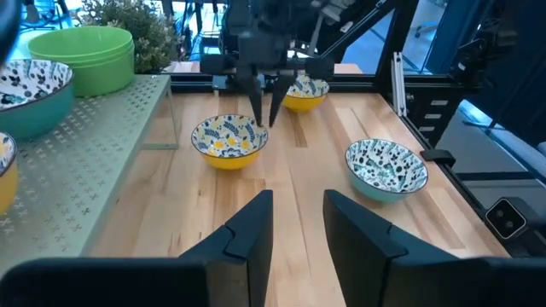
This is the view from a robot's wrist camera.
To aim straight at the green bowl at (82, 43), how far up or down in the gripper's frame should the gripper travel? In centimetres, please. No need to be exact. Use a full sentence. The up/down move of the end effector in its own frame that lines it up with the green bowl at (82, 43) is 7 cm up.
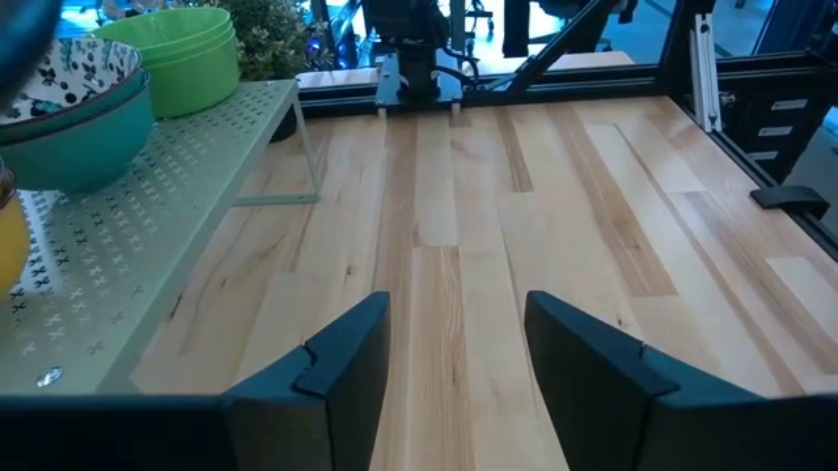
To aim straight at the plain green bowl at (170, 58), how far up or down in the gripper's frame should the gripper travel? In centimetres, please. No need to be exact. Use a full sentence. The up/down move of the end effector in its own frame that lines it up with the plain green bowl at (170, 58) is 8 cm up.
